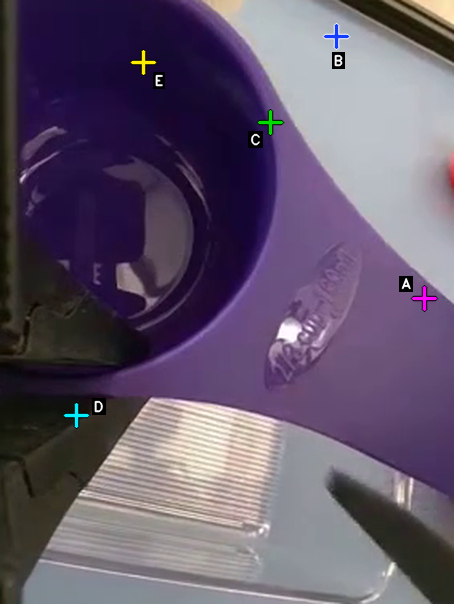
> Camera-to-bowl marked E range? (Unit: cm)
Around 11.3 cm.
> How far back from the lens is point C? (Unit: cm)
Around 9.6 cm.
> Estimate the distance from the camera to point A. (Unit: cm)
Around 13.1 cm.
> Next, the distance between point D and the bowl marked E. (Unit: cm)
Around 7.9 cm.
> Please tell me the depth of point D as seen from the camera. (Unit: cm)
Around 7.3 cm.
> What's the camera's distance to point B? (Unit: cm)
Around 44.8 cm.
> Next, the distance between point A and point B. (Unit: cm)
Around 39.0 cm.
